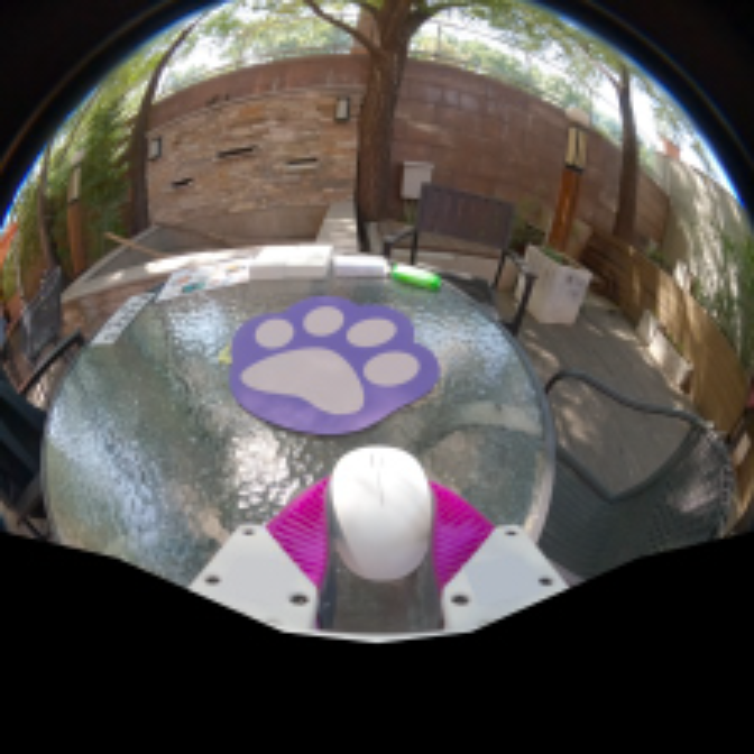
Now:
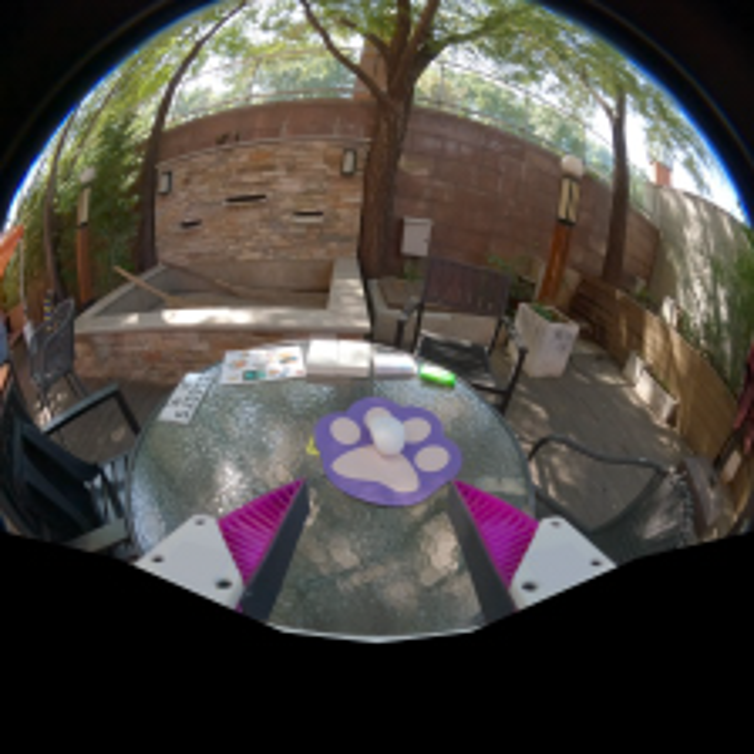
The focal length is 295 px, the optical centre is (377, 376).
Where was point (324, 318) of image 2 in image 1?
hidden
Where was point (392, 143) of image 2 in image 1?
[387, 89]
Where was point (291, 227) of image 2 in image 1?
[284, 175]
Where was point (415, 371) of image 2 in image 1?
[387, 271]
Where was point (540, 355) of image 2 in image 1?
[549, 299]
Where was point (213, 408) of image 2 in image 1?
[142, 326]
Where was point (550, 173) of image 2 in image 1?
[557, 126]
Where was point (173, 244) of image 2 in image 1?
[165, 204]
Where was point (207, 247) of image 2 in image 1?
[198, 203]
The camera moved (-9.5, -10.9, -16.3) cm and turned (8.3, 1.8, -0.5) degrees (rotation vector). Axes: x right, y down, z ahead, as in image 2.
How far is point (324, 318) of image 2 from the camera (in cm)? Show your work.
Same point in image 1: hidden, so can't triangulate
Estimated depth ≈ 162.9 cm
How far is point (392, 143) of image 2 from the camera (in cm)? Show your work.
Same point in image 1: (387, 89)
Lens distortion: too large to triangulate
Estimated depth ≈ 227.8 cm
